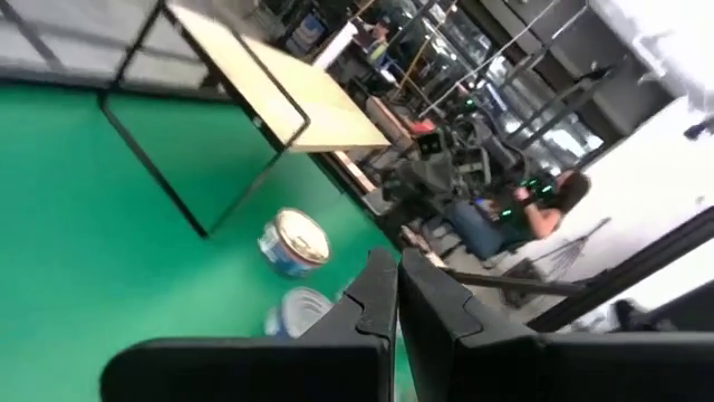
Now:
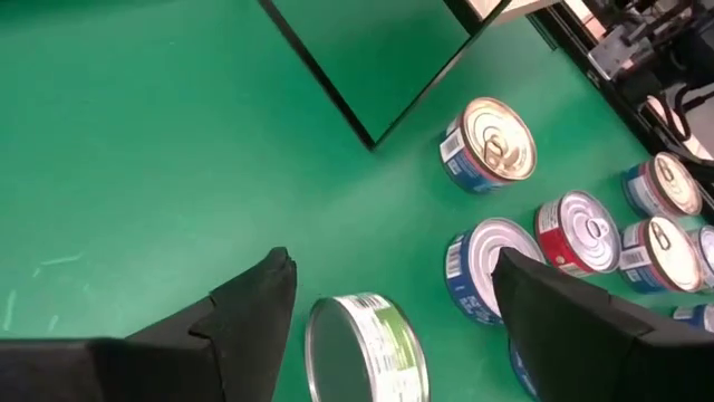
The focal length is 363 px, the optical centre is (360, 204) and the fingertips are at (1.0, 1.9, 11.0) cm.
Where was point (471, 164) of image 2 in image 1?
[284, 251]
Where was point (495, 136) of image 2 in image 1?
[301, 233]
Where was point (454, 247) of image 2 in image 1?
[273, 310]
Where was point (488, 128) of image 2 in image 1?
[294, 227]
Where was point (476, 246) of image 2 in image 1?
[290, 306]
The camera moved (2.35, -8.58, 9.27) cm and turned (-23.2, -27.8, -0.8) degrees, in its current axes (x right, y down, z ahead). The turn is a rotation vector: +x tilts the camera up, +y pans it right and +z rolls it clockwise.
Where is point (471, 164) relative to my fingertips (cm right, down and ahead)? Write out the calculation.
Same point in image 1: (284, 251)
Lens distortion: small
Corrected for the turn = (284, 251) rotated by (23.2, 27.8, 0.8) degrees = (467, 98)
Parallax in y = 98 - 164 = -66 px
Pixels from centre = 98 - 204 = -106 px
Depth = (focal length × move down - pixels from centre × move ahead) / parallax = (363 × (-8.58) - (-106) × 9.27) / (-66) = (-3114.54 - (-982.62)) / (-66) = -2131.92 / (-66) = 32.3 cm
Right of the camera = (x - centre x) × depth / focal length = (471 - 360) × 32.3 / 363 = 9.9 cm
Down from the camera = (y - centre y) × depth / focal length = (164 - 204) × 32.3 / 363 = -3.6 cm
Offset = (right, down, depth) - fingertips = (9.9, -3.6, 32.3) - (1.0, 1.9, 11.0) = (8.9, -5.5, 21.3) cm
Between the fingers? no
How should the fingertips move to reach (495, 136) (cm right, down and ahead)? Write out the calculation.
Same point in image 1: (301, 233)
Lens distortion: small
Corrected for the turn = (301, 233) rotated by (23.2, 27.8, 0.8) degrees = (487, 77)
Parallax in y = 77 - 136 = -59 px
Pixels from centre = 77 - 204 = -127 px
Depth = (focal length × move down - pixels from centre × move ahead) / parallax = (363 × (-8.58) - (-127) × 9.27) / (-59) = (-3114.54 - (-1177.29)) / (-59) = -1937.25 / (-59) = 32.8 cm
Right of the camera ≈ 12.3 cm
Down from the camera ≈ -6.2 cm
Offset = (right, down, depth) - fingertips = (12.3, -6.2, 32.8) - (1.0, 1.9, 11.0) = (11.3, -8.1, 21.8) cm
Between the fingers? no
